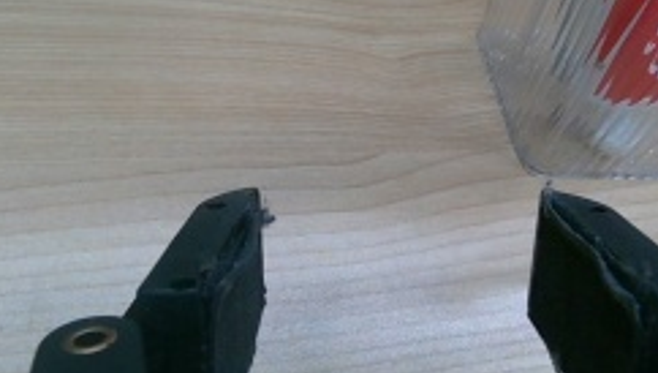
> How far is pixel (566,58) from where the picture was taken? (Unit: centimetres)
17.8
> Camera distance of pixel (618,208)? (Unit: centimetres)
20.4
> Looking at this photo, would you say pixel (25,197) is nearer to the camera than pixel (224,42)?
yes
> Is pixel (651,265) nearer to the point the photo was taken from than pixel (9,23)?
yes
